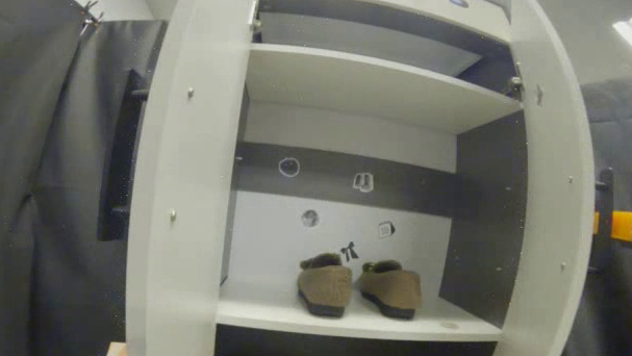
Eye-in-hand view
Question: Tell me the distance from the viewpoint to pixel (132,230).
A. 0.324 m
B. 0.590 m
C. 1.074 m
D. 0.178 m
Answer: D.

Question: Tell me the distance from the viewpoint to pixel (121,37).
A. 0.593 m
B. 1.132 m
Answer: B.

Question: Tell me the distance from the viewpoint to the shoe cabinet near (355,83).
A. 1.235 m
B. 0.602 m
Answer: B.

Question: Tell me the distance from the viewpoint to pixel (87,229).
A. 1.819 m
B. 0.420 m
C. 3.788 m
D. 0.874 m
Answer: D.

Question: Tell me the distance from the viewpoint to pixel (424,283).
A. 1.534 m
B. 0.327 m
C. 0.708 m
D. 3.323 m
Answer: C.

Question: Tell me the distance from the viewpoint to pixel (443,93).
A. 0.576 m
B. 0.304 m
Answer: A.

